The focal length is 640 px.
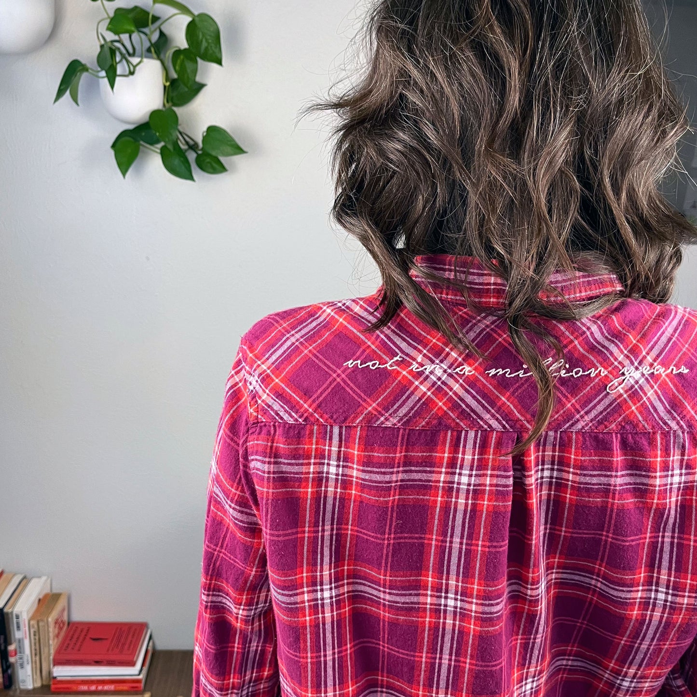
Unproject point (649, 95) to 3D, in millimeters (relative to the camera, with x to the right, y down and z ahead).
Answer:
(250, -210, 534)

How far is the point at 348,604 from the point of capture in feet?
2.10

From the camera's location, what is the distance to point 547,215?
52 centimetres

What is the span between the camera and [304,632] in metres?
0.63

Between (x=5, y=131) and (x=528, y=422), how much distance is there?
144 centimetres

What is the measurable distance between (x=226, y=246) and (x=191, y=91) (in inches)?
14.1

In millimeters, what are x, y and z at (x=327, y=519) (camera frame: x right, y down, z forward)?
(-20, 161, 604)

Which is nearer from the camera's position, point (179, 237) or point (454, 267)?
point (454, 267)

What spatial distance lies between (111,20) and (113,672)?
1.54m

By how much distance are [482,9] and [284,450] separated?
400mm

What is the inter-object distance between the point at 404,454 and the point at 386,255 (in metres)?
0.18

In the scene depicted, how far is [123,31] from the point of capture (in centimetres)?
131

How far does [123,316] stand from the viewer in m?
1.61

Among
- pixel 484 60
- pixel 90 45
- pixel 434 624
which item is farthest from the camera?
pixel 90 45

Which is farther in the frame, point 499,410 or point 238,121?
point 238,121

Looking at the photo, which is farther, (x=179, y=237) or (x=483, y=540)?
(x=179, y=237)

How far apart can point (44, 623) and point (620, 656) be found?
1.49 metres

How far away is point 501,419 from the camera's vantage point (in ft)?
1.83

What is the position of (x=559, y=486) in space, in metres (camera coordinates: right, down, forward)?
(0.19, 0.13, 0.59)

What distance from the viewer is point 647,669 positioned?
66cm

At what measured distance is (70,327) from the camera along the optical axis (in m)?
1.60

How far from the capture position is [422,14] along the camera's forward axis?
0.53m

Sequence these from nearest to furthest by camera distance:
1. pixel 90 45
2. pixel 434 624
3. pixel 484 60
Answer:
pixel 484 60 → pixel 434 624 → pixel 90 45
